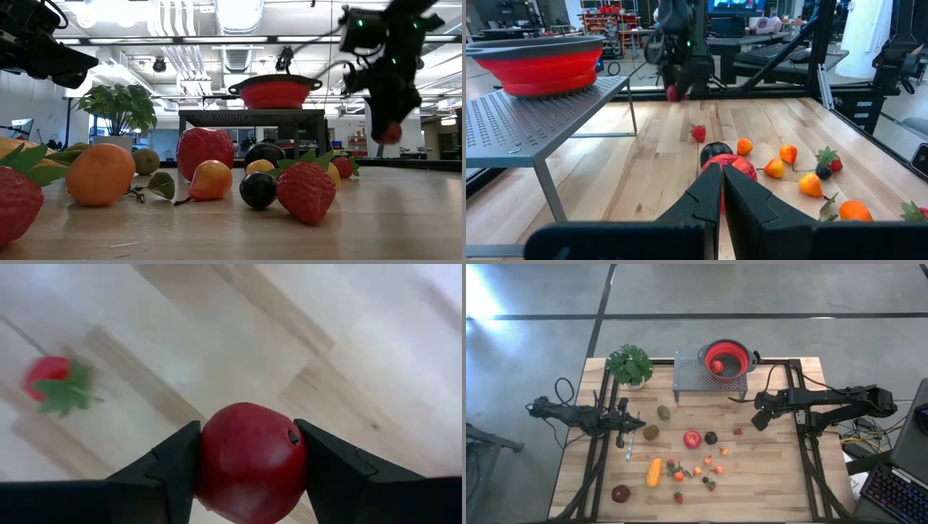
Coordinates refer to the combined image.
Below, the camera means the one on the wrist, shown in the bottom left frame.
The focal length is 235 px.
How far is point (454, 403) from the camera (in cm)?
16.7
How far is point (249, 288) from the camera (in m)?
0.16
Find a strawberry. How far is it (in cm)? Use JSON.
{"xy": [53, 382], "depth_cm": 13.8}
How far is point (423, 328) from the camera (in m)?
0.16
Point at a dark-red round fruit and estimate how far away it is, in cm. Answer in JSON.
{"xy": [248, 453], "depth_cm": 7.8}
